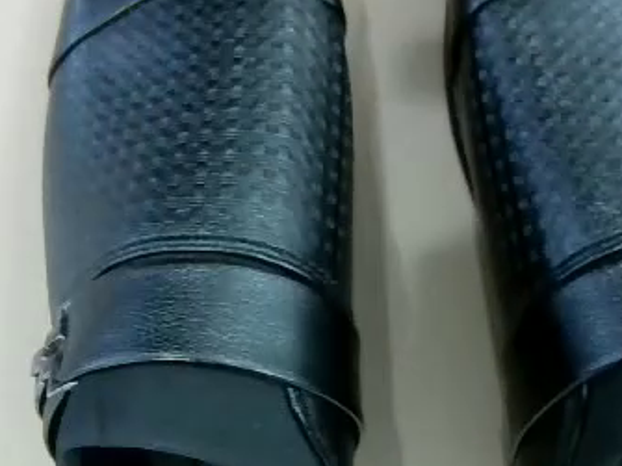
[request] Distance of the surface at 257,398 from the lens (m)?
[reply] 0.124 m
[request] Which sits closer to the camera, the surface at 186,364 or the surface at 396,173, in this frame?
[reply] The surface at 186,364
[request] What is the depth value of the surface at 6,91 (m)?
[reply] 0.209 m
[request] How far off is the surface at 559,153 from whoever took this picture (m)?
[reply] 0.149 m
